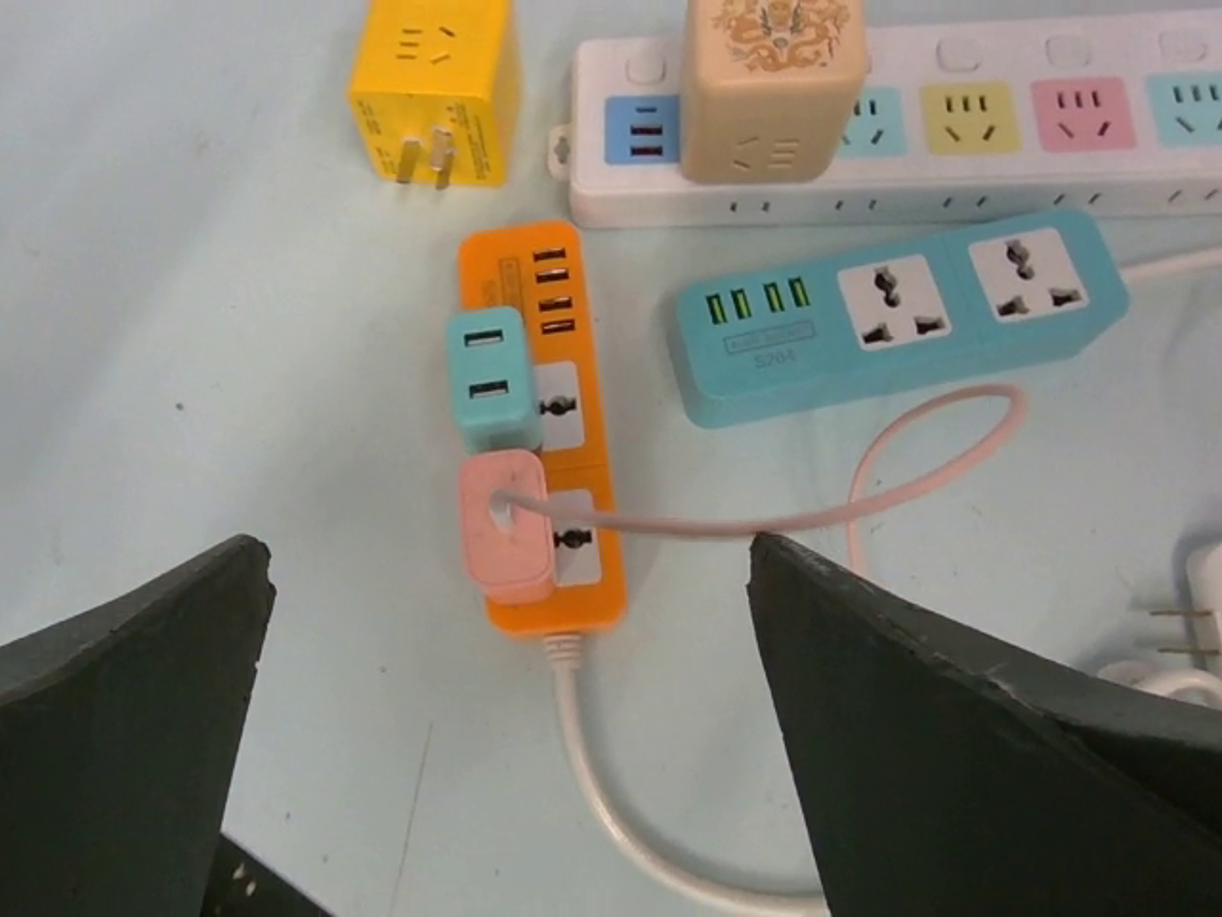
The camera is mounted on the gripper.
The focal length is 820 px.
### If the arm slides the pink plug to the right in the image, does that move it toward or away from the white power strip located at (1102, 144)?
toward

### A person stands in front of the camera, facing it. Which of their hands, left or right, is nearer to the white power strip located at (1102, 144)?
left

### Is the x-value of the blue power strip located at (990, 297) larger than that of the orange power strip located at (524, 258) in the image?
yes

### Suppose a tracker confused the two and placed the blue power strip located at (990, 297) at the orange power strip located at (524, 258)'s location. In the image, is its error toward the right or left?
left

